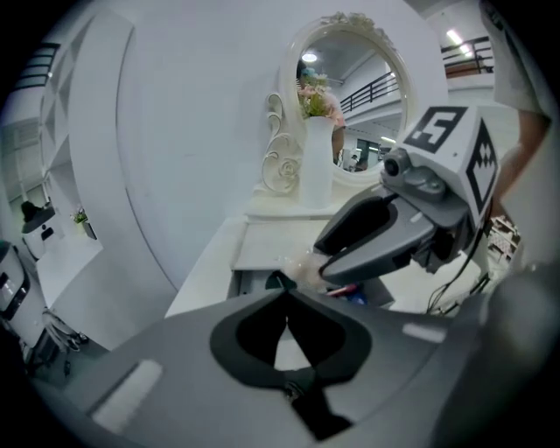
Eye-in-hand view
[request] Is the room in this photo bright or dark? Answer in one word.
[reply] Bright
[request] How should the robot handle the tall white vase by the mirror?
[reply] Grip it gently around its body and keep it upright so it doesn't tip or knock the mirror.
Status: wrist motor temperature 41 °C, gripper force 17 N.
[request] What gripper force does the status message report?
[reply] 17 N
[request] Next, the distance between point [342, 223] and point [326, 274]. (in cm) Answer in a sentence.
[reply] The real-world distance between point [342, 223] and point [326, 274] is approximately 6.4 centimetres.
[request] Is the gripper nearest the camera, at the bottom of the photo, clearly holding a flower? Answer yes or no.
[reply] No
[request] For this image, determine the depth of point [210, 150]. (in cm) Answer in a sentence.
[reply] The estimated depth of point [210, 150] from the camera is 38.7 centimetres.
[request] How much farther from the viewer is point [342, 223] than point [326, 274] (cm)? Answer in a sentence.
[reply] The depth of point [342, 223] exceeds that of point [326, 274] by 3.6 centimetres.
[request] Tell me the distance from the camera to the spot seen at [253, 282]. (in cm) Answer in a sentence.
[reply] The spot seen at [253, 282] sits 23.4 centimetres from the camera.
